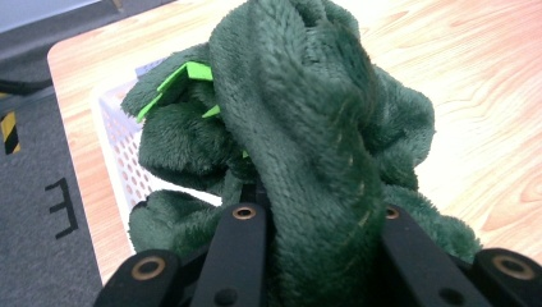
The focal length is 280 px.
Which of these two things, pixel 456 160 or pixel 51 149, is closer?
pixel 456 160

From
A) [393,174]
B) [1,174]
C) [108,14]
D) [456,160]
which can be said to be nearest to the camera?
[393,174]

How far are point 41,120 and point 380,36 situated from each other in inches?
48.06

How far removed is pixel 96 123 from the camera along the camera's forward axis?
0.245 m

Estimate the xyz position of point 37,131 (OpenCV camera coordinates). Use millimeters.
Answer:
(-873, -85, 1028)

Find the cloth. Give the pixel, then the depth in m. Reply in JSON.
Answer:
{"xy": [307, 128], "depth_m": 0.068}

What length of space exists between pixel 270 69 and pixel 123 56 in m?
0.385

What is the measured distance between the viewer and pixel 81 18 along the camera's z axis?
3.922 ft

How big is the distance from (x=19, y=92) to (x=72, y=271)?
2.364 ft

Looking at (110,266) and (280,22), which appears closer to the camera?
(280,22)

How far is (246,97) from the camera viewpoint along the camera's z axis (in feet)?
0.248

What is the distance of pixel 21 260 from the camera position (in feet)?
2.785

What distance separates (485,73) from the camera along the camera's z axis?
355mm

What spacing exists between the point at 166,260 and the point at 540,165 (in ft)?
1.305

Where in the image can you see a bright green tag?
(198, 70)

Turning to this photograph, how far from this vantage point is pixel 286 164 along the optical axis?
0.072m

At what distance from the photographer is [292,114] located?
0.224 ft

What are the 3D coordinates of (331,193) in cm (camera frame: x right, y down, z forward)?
(1.5, 1.0, 6.9)

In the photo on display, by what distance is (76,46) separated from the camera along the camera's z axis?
0.385 meters
